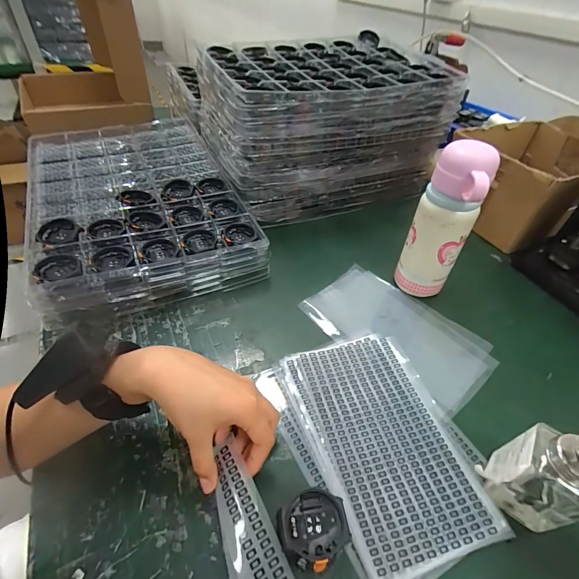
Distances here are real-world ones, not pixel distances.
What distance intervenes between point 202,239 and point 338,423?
310mm

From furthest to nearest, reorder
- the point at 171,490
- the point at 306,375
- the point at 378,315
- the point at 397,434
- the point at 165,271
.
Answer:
the point at 378,315
the point at 165,271
the point at 306,375
the point at 397,434
the point at 171,490

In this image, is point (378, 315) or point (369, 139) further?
point (369, 139)

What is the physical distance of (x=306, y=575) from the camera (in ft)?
0.868

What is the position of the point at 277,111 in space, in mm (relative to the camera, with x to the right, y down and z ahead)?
(-19, -272, 500)

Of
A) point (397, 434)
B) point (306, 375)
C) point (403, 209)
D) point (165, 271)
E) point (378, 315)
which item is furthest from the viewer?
point (403, 209)

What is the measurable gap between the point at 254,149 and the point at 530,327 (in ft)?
1.616

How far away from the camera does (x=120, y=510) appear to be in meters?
0.285

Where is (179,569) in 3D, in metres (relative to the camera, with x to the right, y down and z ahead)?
(-0.088, 0.222, 0.260)

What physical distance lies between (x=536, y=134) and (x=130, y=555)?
97.8 cm

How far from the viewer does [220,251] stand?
45.4 cm

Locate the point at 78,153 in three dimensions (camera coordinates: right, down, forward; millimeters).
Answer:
(-400, -257, 620)

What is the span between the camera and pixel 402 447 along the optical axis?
335 millimetres

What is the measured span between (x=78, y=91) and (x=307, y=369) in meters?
1.084

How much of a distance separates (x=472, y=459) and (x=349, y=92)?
53.7cm

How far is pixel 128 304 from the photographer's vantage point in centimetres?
43.0

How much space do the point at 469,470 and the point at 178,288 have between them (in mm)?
396

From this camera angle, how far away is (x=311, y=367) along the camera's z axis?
39.3 cm

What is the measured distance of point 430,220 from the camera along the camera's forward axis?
42.3 centimetres

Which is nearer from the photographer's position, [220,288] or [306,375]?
[306,375]

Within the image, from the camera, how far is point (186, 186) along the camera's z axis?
559 mm

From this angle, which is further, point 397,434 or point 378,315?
point 378,315

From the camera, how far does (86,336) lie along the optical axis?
0.792 feet
